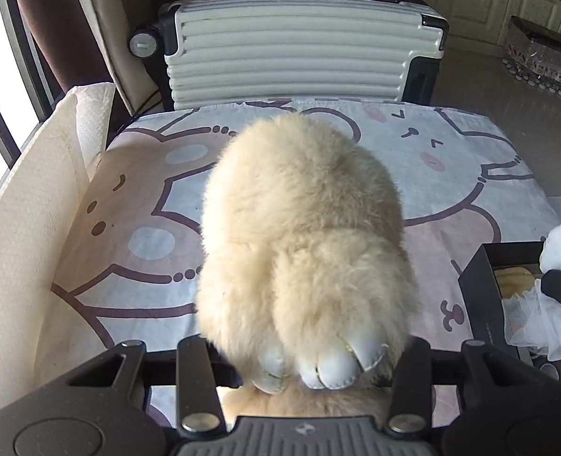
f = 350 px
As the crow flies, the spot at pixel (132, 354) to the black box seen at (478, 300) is 13.3 in.
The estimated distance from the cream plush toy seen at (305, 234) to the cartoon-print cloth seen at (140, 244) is 14.2 in.
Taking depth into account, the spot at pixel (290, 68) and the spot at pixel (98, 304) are 18.2 in apart.
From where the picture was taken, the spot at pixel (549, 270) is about 6.2 in away.
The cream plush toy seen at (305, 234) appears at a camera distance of 4.0 in.
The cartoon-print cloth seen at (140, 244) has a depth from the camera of 16.3 in.
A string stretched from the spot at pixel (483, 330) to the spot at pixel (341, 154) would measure 11.3 in.
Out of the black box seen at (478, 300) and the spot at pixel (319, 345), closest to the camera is the spot at pixel (319, 345).
